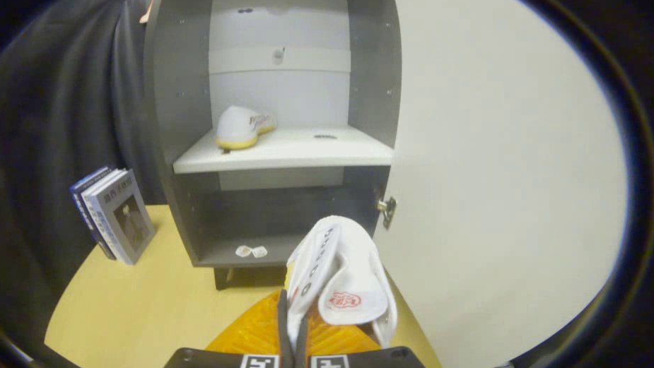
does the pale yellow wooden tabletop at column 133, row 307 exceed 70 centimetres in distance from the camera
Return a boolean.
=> False
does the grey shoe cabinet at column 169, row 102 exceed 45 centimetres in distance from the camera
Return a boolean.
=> False
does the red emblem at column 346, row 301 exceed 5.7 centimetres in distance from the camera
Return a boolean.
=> True
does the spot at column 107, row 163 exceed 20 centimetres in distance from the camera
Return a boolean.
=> True
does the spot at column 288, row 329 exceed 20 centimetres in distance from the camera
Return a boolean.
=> False
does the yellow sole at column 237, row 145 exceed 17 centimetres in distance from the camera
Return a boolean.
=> True
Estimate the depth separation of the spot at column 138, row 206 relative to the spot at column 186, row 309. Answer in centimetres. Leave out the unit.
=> 12.0
